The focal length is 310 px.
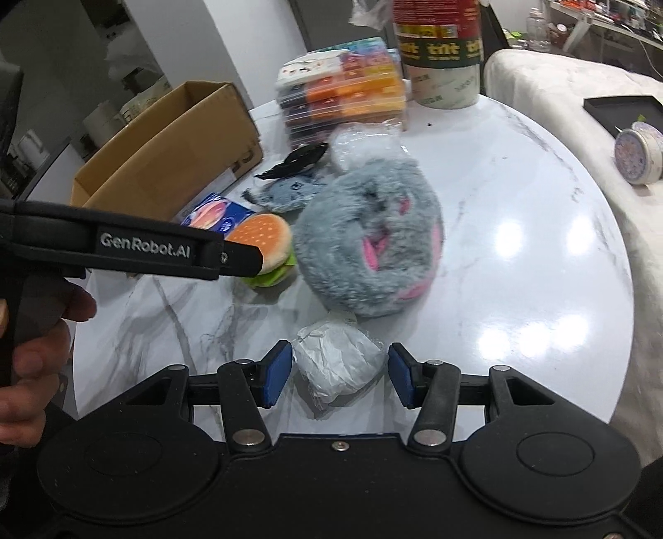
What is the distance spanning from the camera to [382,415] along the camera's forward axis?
0.151 metres

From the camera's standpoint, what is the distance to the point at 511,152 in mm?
236

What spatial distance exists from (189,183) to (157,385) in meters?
0.236

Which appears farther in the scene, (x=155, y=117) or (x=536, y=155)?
(x=155, y=117)

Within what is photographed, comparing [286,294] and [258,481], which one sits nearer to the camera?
[258,481]

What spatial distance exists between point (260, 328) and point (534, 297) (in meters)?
0.179

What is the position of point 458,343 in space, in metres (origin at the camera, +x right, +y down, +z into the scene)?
(0.066, 0.039, 0.162)

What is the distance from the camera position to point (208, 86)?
0.278 meters

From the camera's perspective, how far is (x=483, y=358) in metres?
0.154

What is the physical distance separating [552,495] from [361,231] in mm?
135

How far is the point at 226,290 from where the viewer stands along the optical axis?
227 mm

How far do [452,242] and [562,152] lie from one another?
6.57 inches

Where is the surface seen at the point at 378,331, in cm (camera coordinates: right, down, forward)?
(2.2, 3.4, 17.9)

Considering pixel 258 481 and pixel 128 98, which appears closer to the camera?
pixel 258 481

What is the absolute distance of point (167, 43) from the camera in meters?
0.638

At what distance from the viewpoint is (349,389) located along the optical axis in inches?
5.15

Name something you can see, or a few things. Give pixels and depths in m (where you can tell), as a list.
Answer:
- burger (265, 245)
- grey furry plush (373, 241): 0.153 m

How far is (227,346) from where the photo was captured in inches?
7.83
